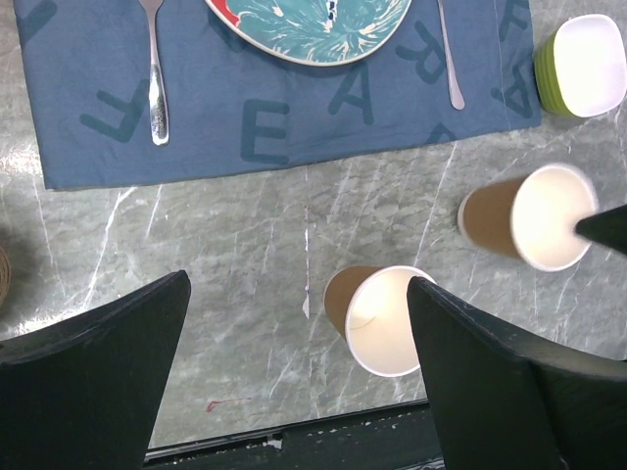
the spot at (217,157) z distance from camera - 33.4 cm.
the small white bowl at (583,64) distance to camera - 40.8 cm.
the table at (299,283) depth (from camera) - 36.8 cm.
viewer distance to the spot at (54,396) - 7.4 cm.
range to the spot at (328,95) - 36.0 cm.
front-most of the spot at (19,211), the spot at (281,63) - The spot at (19,211).
